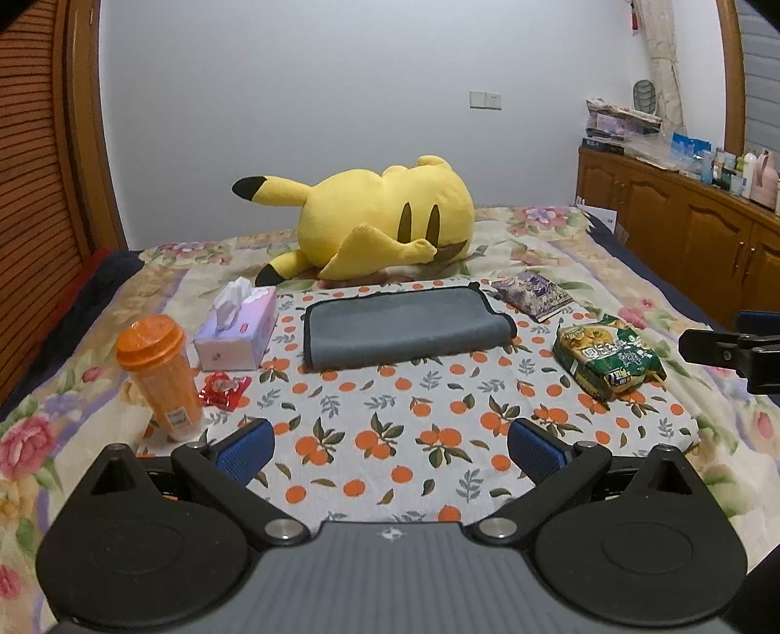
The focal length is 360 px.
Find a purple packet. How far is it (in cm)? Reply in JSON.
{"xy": [534, 293], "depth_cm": 60.5}
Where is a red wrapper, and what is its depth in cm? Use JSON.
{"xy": [224, 388], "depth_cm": 43.4}
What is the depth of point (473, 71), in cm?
143.9
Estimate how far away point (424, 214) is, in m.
0.731
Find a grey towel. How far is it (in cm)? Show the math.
Location: (398, 329)
Edges: (303, 338), (505, 314)
Size in pixels = sqrt((505 - 303)^2 + (338 - 314)^2) = 203 px
Physical size: about 30.6 cm
Depth = focal length * physical size / size in pixels = 360 * 30.6 / 203 = 54.3 cm
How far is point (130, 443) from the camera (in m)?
0.373
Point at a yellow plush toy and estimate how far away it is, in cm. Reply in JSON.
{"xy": [385, 220], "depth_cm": 72.5}
